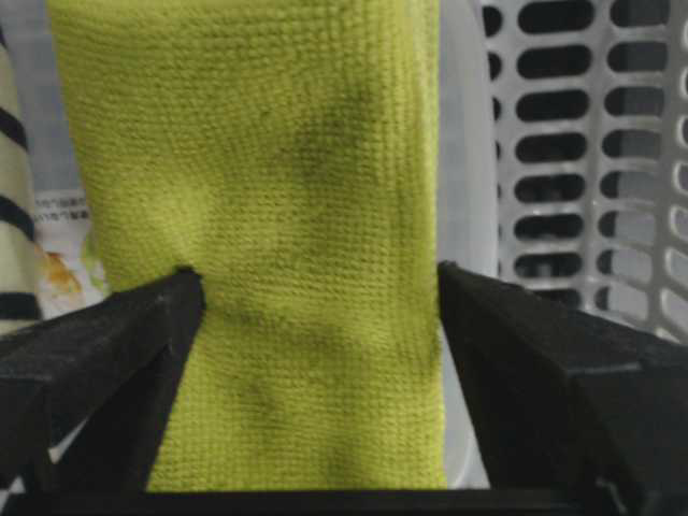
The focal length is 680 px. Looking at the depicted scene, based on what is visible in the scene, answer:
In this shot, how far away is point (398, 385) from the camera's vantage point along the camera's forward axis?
143mm

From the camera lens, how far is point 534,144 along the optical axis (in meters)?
0.214

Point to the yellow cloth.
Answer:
(269,238)

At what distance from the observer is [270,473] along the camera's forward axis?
0.165 meters

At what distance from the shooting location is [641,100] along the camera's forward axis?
0.690 ft

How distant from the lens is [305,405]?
0.161 m

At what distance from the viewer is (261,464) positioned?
6.47 inches

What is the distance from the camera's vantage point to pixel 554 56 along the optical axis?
20.5 centimetres
